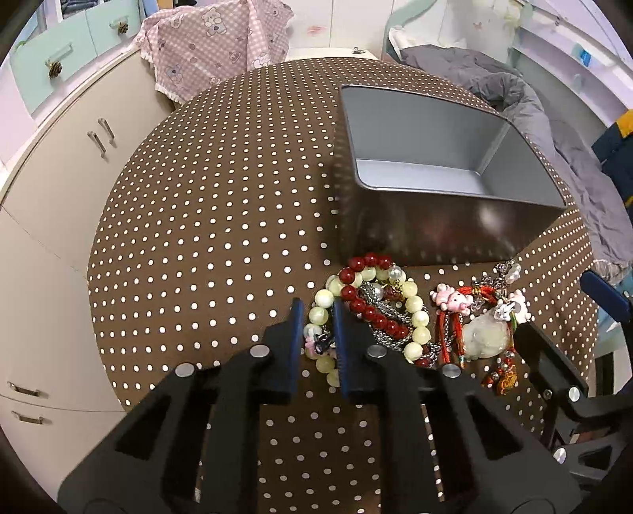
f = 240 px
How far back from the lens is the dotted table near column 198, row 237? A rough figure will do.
That's 15 cm.
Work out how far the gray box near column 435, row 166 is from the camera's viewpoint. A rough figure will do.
19 cm or so.
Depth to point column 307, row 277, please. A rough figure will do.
14 cm or so.
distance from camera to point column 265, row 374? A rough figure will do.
Estimated at 7 cm.
